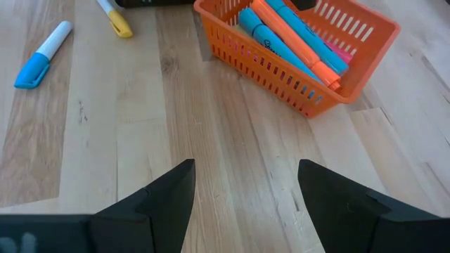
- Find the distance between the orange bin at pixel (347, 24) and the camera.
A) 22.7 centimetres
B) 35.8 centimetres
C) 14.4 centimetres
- A
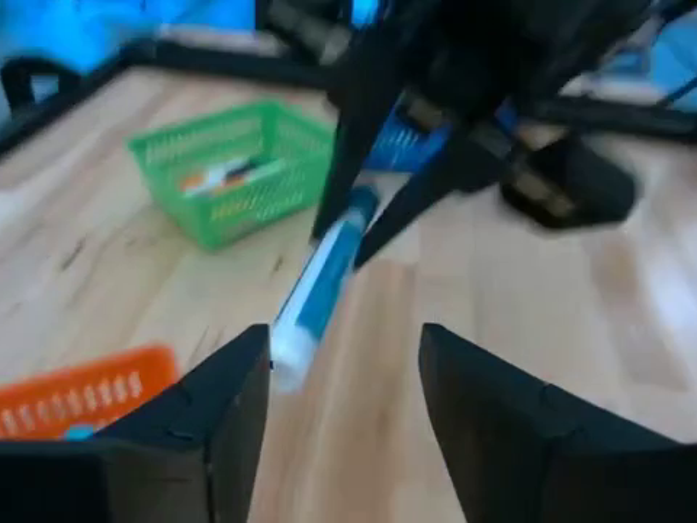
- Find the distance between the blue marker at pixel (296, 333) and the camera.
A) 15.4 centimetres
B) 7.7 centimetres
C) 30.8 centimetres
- A
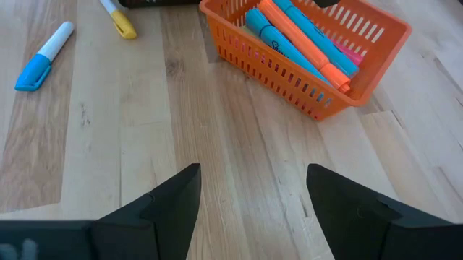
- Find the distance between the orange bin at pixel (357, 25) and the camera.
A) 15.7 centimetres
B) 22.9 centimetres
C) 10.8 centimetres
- B
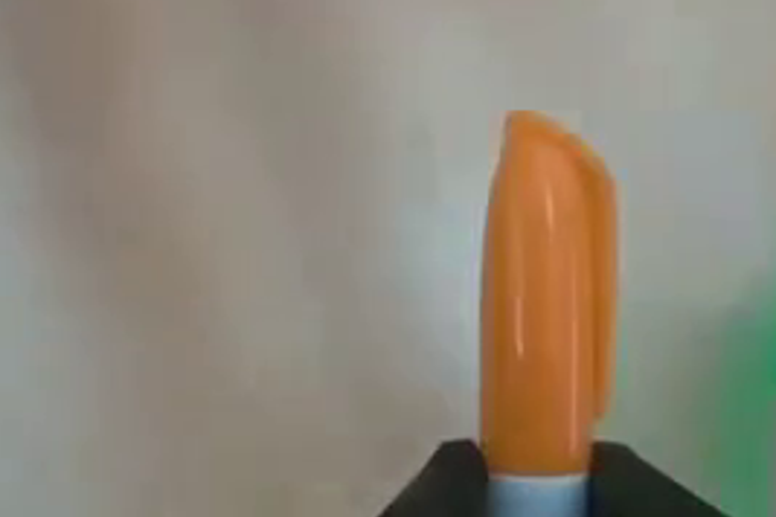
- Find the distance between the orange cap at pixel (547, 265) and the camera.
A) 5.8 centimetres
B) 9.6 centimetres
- B
